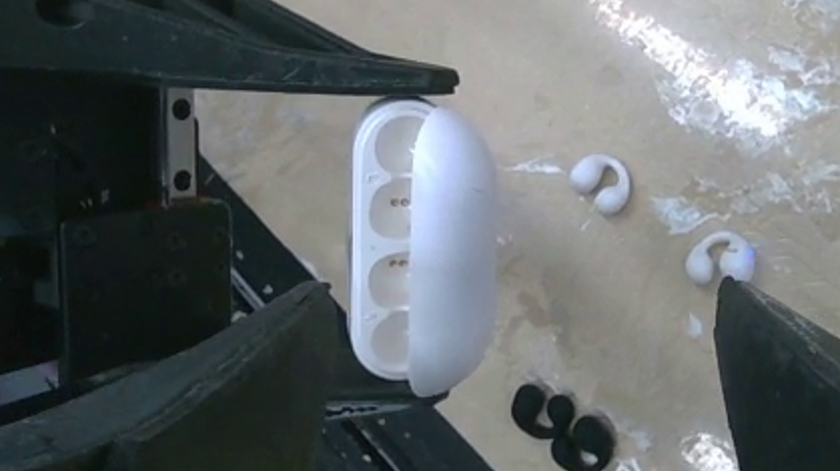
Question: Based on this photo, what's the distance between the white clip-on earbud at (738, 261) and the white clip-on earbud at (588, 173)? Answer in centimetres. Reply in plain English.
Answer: I get 7.5 centimetres.

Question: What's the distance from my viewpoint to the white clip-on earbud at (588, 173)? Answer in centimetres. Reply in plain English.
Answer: I'd estimate 34.4 centimetres.

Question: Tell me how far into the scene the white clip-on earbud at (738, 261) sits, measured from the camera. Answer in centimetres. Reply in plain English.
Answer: Around 31.0 centimetres.

